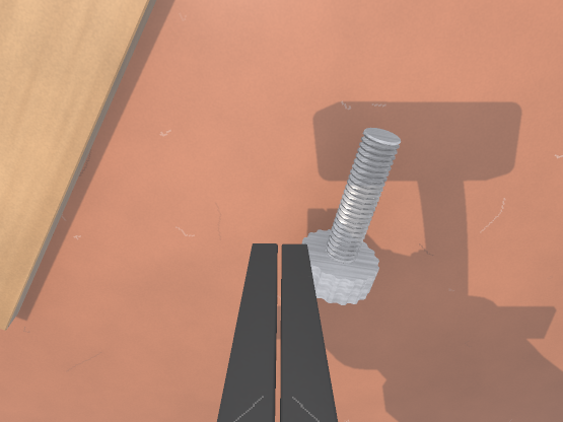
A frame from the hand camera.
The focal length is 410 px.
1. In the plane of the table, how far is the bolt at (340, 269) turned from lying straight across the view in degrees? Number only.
78
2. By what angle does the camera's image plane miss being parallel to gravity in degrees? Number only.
57
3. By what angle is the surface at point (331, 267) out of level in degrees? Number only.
90
